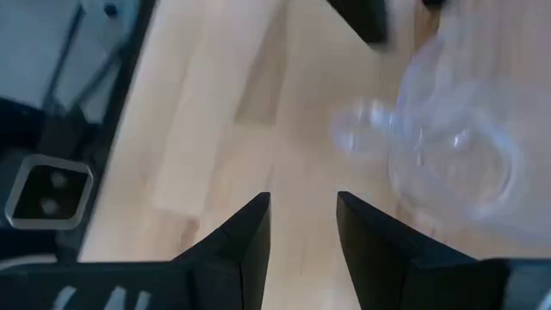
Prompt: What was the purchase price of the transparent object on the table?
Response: The price of the transparent object cannot be determined from the photo.

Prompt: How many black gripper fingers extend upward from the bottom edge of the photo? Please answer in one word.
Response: Two

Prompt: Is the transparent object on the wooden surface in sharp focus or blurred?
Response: Blurred

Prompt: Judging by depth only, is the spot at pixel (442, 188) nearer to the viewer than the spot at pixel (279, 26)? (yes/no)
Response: Yes.

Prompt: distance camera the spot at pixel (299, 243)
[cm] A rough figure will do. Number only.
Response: 17

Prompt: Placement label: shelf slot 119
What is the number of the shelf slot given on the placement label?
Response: The placement label gives shelf slot number 119.

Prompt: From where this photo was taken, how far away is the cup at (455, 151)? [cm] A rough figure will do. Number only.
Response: 15

